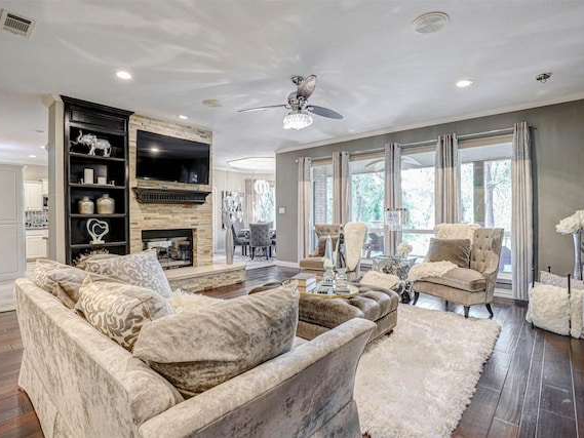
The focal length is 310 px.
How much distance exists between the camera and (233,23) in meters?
2.44

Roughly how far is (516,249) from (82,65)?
5626mm

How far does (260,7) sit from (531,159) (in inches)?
159

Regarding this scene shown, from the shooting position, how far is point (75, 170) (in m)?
4.36

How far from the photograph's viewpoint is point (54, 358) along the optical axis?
132 centimetres

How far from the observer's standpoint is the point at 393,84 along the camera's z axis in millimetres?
3560

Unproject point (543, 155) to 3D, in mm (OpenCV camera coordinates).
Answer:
(3385, -857, 4116)

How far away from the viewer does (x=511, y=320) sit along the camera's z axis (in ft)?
11.1

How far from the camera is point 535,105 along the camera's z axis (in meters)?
4.11

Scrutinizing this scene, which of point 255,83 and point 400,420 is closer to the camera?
point 400,420

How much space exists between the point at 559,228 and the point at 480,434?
3.19m

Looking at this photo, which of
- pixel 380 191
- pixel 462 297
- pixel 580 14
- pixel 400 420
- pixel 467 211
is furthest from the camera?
pixel 380 191

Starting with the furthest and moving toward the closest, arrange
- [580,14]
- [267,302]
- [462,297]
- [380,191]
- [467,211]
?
[380,191] → [467,211] → [462,297] → [580,14] → [267,302]

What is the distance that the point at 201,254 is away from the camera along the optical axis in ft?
17.9

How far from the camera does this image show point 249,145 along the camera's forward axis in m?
6.64

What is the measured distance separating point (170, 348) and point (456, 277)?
128 inches

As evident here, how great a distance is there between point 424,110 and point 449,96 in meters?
0.52

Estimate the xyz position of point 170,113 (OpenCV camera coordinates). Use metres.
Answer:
(-1.79, -1.57, 4.66)

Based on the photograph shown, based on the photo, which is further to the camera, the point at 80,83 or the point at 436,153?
the point at 436,153

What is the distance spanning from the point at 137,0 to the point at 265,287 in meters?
2.32

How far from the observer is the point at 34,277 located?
193 cm

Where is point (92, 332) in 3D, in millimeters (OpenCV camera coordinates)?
(-690, 395, 1098)

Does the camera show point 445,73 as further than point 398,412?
Yes
